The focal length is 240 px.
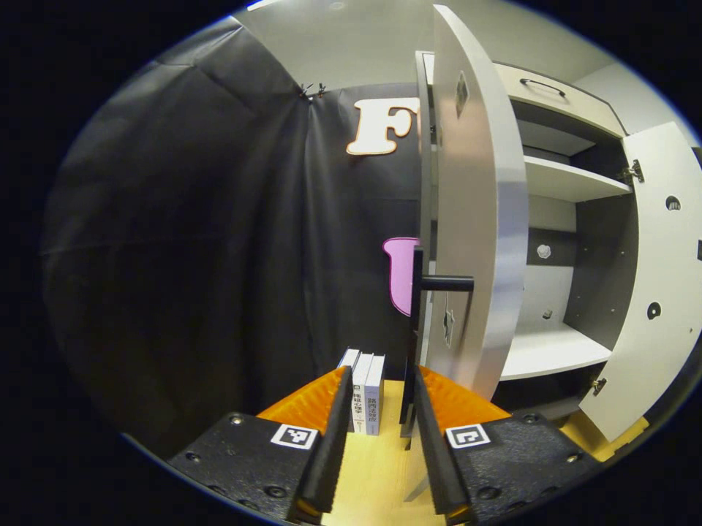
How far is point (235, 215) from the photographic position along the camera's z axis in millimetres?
236

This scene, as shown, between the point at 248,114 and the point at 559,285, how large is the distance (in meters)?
0.421

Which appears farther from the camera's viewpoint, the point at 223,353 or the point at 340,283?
the point at 340,283

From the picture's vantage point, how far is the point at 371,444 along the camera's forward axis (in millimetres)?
164

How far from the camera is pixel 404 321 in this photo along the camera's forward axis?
272mm

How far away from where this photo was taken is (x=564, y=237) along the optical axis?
0.164 meters

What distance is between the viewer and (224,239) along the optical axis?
0.228 meters

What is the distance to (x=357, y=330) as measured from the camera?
290 millimetres

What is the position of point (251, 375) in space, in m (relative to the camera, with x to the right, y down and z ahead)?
(-0.135, 0.162, 0.254)

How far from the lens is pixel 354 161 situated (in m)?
0.268

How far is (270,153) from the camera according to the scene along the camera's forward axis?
263mm

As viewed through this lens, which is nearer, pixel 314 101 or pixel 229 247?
pixel 229 247

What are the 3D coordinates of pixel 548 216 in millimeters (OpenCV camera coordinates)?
(194, -55, 168)

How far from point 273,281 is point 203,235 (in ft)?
0.379

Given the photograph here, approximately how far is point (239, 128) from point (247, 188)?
8.8 cm

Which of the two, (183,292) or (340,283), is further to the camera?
(340,283)

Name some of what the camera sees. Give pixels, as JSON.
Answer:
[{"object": "shelves", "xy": [551, 351]}, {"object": "handle", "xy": [545, 87]}, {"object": "wooden floor", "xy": [376, 467]}]

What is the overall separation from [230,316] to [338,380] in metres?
0.175
